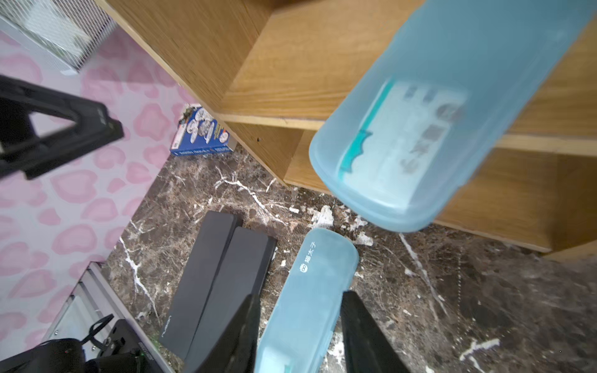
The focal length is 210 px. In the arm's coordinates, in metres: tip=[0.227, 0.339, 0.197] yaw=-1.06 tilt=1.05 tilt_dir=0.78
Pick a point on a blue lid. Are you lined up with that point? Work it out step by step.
Blue lid: pixel (403, 144)
Spot straight below the gripper: (365, 313)
Offset right in the picture ≈ 0.059 m
Offset up in the picture ≈ 0.063 m
Picture right, in the arm's axes = (cos(yaw), sin(yaw)) = (cos(-1.06), sin(-1.06)) = (0.489, -0.872)
Picture up, in the arm's axes = (-sin(yaw), cos(yaw)) = (0.872, 0.489)
Move = offset right × picture right + offset up × picture up = 0.059 × (0.489, -0.872) + 0.063 × (0.872, 0.489) = (0.084, -0.021) m
Target = tip + move = (0.227, 0.339) + (0.084, -0.021) = (0.311, 0.318) m
Length of the move = √(0.084² + (-0.021)²) = 0.087 m
Lined up (within 0.02 m)? 0.087 ≥ 0.02, so no
